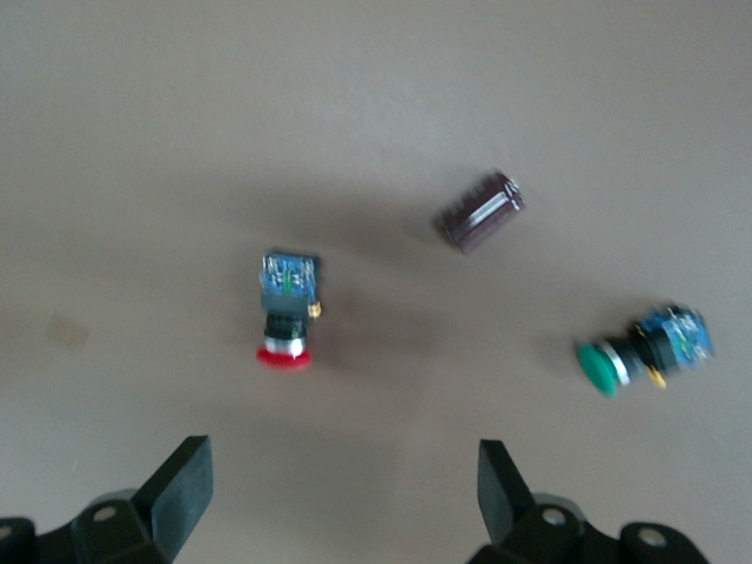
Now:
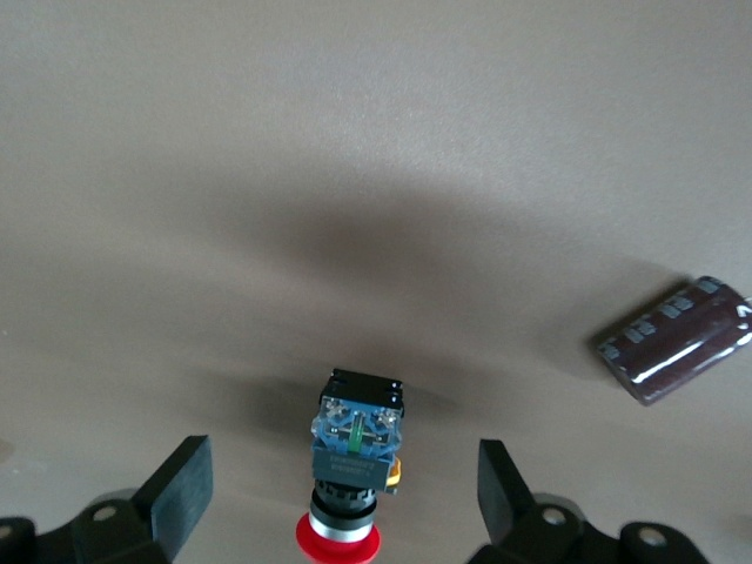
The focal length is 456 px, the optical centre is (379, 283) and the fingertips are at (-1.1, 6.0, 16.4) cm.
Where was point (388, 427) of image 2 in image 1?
[307, 276]
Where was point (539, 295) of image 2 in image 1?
[402, 193]
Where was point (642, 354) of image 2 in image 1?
[457, 222]
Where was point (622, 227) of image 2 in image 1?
[447, 145]
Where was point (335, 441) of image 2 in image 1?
[274, 287]
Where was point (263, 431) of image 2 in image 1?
[232, 293]
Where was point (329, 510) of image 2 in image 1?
[275, 334]
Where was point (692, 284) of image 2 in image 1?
[488, 177]
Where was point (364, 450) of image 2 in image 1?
[293, 292]
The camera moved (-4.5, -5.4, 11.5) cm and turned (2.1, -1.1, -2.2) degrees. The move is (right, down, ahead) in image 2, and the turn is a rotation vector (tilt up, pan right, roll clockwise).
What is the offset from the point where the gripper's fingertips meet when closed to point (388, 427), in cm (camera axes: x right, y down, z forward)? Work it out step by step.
Match in image 1: (307, 276)
Lens distortion: small
Without the rotation = (307, 276) rotated by (-2.1, 1.1, 2.2) degrees = (316, 290)
Parallax in y = 290 - 427 = -137 px
Pixels from centre = 290 - 283 = 7 px
Depth = (focal length * move down - pixels from centre * move ahead) / parallax = (456 * (-5.4) - 7 * 11.5) / (-137) = (-2462.4 - 80.5) / (-137) = -2542.9 / (-137) = 18.6 cm
Right of the camera = (x - centre x) * depth / focal length = (388 - 379) * 18.6 / 456 = 0.4 cm
Down from the camera = (y - centre y) * depth / focal length = (427 - 283) * 18.6 / 456 = 5.9 cm
From the fingertips = (right, down, depth) - fingertips = (0.4, 5.9, 18.6) - (-1.1, 6.0, 16.4) = (1.5, -0.1, 2.2) cm
Between the fingers? no
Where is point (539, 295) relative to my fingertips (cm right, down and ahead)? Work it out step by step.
Match in image 1: (402, 193)
Lens distortion: small
Without the rotation = (402, 193) rotated by (-2.1, 1.1, 2.2) degrees = (414, 211)
Parallax in x = 414 - 539 = -125 px
Pixels from centre = 414 - 379 = 35 px
Depth = (focal length * move right - pixels from centre * move ahead) / parallax = (456 * (-4.5) - 35 * 11.5) / (-125) = (-2052 - 402.5) / (-125) = -2454.5 / (-125) = 19.6 cm
Right of the camera = (x - centre x) * depth / focal length = (539 - 379) * 19.6 / 456 = 6.9 cm
Down from the camera = (y - centre y) * depth / focal length = (295 - 283) * 19.6 / 456 = 0.5 cm
From the fingertips = (right, down, depth) - fingertips = (6.9, 0.5, 19.6) - (-1.1, 6.0, 16.4) = (8.0, -5.5, 3.2) cm
Between the fingers? no
